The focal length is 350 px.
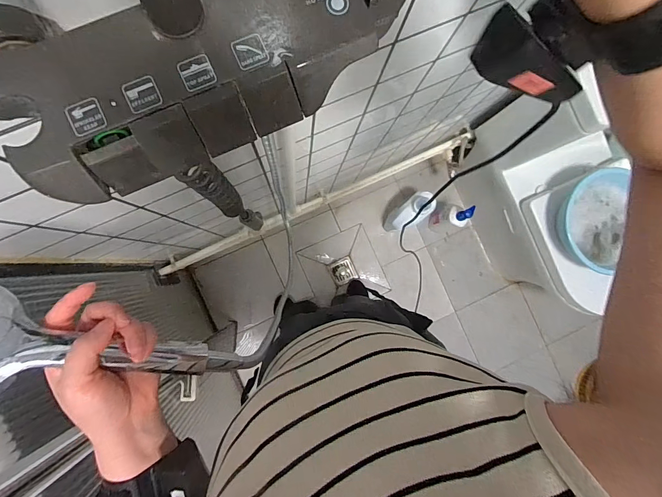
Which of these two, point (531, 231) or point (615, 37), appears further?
point (531, 231)

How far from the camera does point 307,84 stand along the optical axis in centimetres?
17.2

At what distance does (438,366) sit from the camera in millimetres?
283

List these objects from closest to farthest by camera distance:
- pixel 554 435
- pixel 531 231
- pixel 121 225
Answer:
pixel 554 435
pixel 121 225
pixel 531 231

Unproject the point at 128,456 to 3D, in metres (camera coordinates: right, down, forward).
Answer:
(-0.166, 0.170, 0.289)

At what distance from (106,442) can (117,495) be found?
0.05m

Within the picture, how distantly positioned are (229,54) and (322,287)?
4.004ft

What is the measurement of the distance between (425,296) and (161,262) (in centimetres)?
95.4

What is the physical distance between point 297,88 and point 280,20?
30mm

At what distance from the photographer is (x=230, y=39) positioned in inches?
6.41

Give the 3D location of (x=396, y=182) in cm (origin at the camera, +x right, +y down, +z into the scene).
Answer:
(25.8, -26.1, 139.5)

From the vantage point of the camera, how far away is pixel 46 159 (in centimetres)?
15.6

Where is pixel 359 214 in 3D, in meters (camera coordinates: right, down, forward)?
(0.112, -0.133, 1.374)

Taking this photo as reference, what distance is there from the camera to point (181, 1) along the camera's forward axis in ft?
0.47

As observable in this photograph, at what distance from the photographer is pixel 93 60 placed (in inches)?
6.26

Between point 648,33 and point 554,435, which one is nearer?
point 648,33

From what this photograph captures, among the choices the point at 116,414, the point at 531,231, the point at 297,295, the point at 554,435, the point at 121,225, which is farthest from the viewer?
the point at 297,295

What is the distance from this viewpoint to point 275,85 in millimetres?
168

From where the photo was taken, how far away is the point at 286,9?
166mm

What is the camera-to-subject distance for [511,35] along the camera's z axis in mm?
185

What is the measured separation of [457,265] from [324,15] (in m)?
1.35

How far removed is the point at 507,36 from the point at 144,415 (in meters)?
0.37

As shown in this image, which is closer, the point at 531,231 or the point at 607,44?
the point at 607,44
